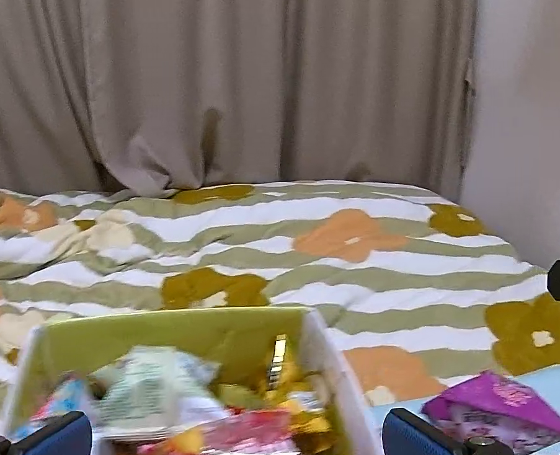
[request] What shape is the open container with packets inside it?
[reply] A rectangular box
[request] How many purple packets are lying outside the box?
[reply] One
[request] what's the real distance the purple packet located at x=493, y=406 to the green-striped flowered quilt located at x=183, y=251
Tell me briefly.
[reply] Roughly 835 millimetres.
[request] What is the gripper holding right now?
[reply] The gripper doesn't appear to be holding anything.
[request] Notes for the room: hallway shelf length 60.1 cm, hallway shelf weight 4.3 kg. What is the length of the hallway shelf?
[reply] 60.1 cm
